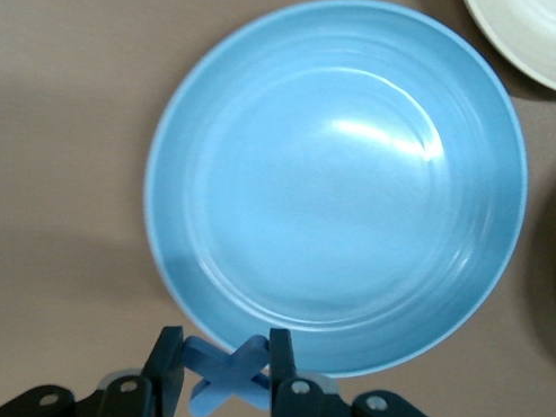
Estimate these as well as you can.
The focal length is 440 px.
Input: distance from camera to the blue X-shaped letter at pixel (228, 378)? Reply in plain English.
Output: The depth is 152 mm.
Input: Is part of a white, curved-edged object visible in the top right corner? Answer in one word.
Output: Yes
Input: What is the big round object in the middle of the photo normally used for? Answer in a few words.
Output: Serving or eating food
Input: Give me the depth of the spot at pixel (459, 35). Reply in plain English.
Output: It's about 239 mm away.
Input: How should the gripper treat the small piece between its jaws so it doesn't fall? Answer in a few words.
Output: Keep a steady, firm grip
